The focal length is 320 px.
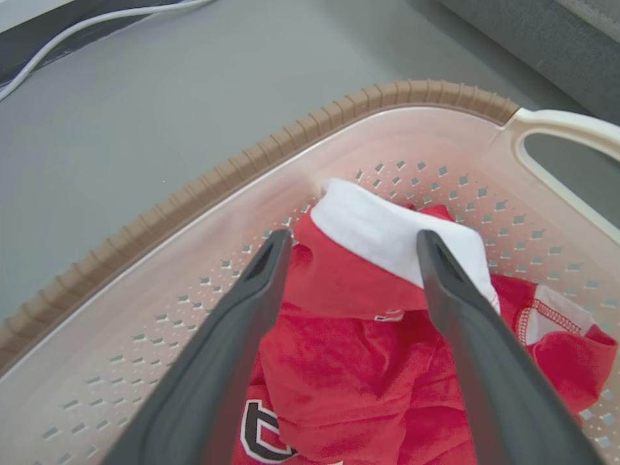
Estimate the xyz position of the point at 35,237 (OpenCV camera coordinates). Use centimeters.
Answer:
(-20.3, 0.4, 24.6)

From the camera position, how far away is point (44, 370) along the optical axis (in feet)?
0.371

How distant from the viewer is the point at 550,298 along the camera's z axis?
6.71 inches

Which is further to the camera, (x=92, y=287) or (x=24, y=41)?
(x=24, y=41)

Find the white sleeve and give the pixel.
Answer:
(383, 236)

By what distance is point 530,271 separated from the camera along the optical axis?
0.176 meters

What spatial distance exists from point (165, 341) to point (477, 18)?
37.1 centimetres

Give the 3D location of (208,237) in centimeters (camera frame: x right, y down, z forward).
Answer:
(-4.1, 0.2, 13.5)

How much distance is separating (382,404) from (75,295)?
0.410 ft

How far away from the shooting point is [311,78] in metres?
0.322

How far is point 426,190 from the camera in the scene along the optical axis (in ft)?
0.622

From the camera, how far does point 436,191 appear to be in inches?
7.33

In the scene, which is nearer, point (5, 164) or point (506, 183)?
point (506, 183)

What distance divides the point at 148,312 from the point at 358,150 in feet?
0.392

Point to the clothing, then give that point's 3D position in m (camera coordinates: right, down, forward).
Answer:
(344, 361), at (0.016, 0.060, 0.147)

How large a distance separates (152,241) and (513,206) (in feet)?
0.573

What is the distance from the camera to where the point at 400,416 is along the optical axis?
13.8 centimetres

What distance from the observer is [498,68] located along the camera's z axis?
32.4cm

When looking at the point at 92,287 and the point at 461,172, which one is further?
the point at 461,172
